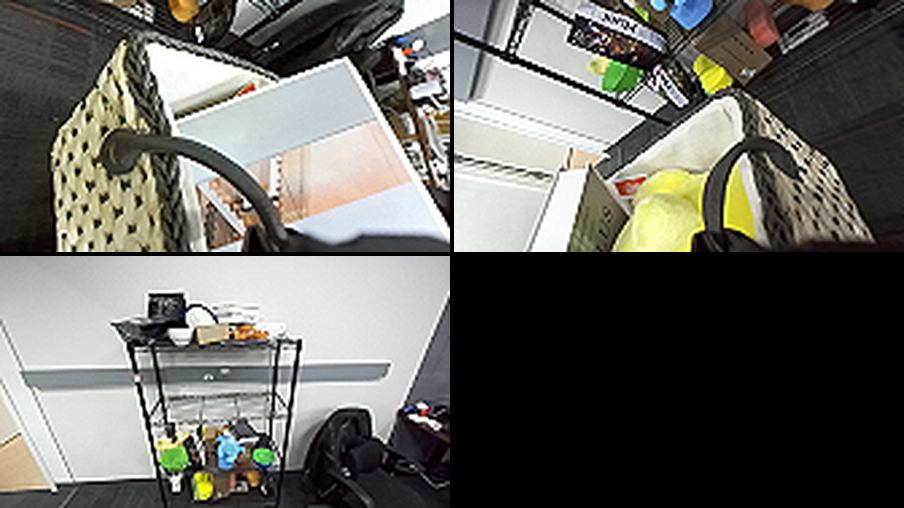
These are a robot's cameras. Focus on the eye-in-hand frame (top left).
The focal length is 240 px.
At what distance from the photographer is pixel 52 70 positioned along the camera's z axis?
0.681 meters
